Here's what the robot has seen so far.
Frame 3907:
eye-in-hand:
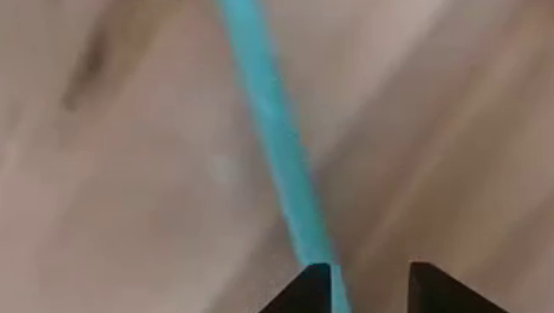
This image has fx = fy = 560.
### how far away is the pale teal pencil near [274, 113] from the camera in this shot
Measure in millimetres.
Measured from the camera, the pale teal pencil near [274, 113] is 120 mm away.

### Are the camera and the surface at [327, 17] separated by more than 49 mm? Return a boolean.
True

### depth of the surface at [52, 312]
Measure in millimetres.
The surface at [52, 312] lies at roughly 133 mm from the camera.

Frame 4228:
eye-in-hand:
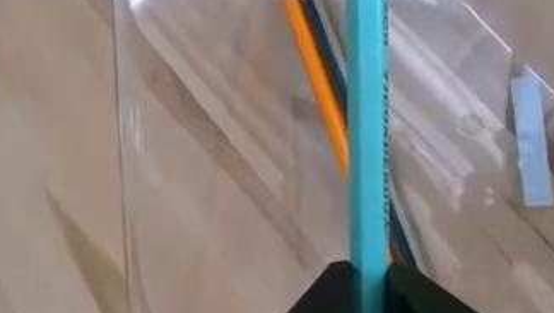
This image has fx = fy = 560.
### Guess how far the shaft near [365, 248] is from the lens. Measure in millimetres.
The range from the camera to the shaft near [365, 248] is 94 mm.

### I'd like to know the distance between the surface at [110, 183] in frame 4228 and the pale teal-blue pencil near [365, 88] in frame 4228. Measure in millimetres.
A straight line from the surface at [110, 183] in frame 4228 to the pale teal-blue pencil near [365, 88] in frame 4228 would be 215 mm long.

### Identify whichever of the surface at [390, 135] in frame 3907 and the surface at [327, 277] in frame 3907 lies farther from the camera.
Comparing the surface at [390, 135] in frame 3907 with the surface at [327, 277] in frame 3907, the object at greater depth is the surface at [390, 135] in frame 3907.

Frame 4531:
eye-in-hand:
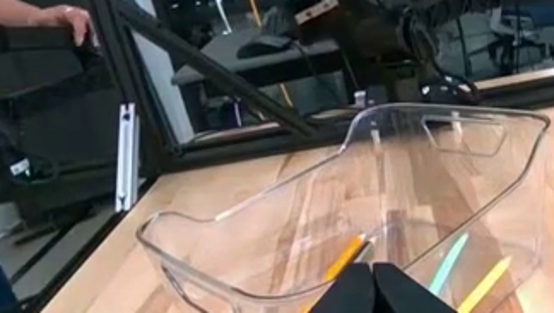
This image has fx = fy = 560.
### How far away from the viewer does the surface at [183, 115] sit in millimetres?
From where the picture was taken, the surface at [183, 115] is about 838 mm away.

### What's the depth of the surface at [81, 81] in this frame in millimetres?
From the lens, the surface at [81, 81] is about 962 mm away.

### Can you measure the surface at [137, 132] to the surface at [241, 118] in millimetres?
The surface at [137, 132] and the surface at [241, 118] are 165 mm apart.

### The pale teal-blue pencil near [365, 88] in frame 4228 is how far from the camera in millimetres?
The pale teal-blue pencil near [365, 88] in frame 4228 appears at a camera distance of 90 mm.

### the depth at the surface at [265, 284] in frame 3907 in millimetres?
The range from the camera to the surface at [265, 284] in frame 3907 is 128 mm.

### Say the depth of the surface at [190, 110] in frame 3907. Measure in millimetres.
The surface at [190, 110] in frame 3907 is at a depth of 124 mm.

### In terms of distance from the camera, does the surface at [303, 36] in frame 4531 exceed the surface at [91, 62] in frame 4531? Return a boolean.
False

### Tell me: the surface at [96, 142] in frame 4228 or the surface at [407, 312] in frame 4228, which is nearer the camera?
Between the surface at [96, 142] in frame 4228 and the surface at [407, 312] in frame 4228, the one that comes first in depth is the surface at [407, 312] in frame 4228.

